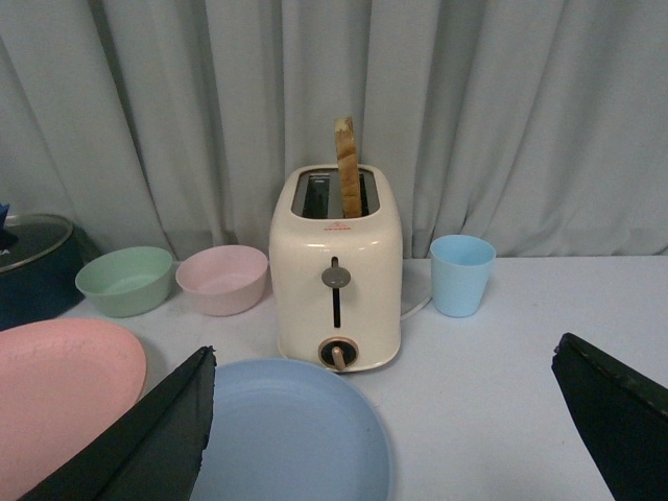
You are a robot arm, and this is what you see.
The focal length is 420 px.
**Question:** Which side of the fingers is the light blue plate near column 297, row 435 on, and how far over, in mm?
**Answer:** left by 41

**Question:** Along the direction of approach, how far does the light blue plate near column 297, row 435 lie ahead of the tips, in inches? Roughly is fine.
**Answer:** 6

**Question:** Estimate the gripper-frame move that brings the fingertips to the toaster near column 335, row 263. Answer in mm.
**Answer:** left by 8, then down by 116, then forward by 232

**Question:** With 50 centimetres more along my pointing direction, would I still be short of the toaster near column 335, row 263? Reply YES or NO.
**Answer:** NO

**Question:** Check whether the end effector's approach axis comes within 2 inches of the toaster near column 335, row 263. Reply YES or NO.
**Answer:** NO

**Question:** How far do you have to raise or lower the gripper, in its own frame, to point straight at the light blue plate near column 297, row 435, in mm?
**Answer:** down by 254

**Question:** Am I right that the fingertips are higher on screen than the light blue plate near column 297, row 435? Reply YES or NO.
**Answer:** YES

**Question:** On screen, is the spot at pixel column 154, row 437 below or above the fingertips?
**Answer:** below

